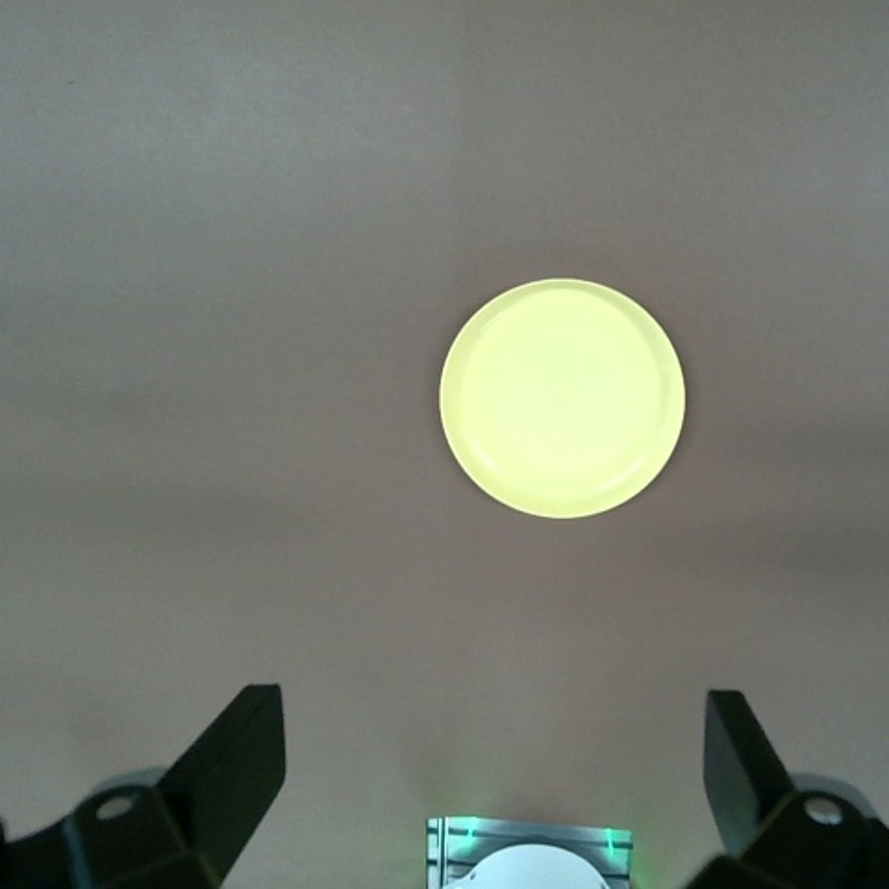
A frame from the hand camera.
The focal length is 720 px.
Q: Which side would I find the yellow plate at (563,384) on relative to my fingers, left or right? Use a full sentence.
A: Compared with the jaws, the yellow plate at (563,384) is off to the right.
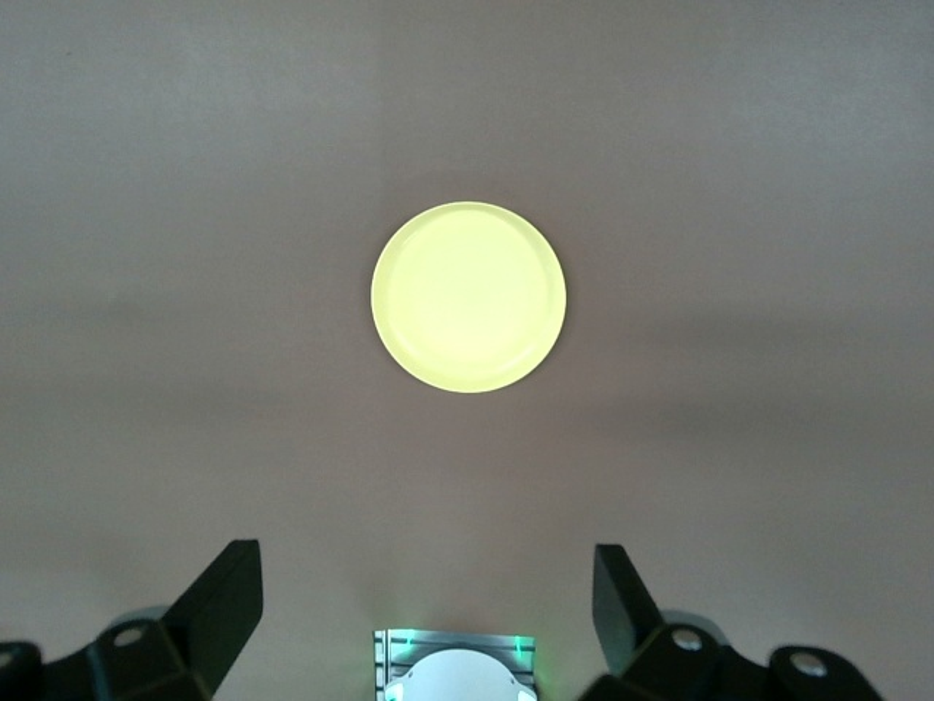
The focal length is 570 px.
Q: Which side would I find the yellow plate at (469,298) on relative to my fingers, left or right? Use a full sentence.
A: Compared with the jaws, the yellow plate at (469,298) is off to the right.
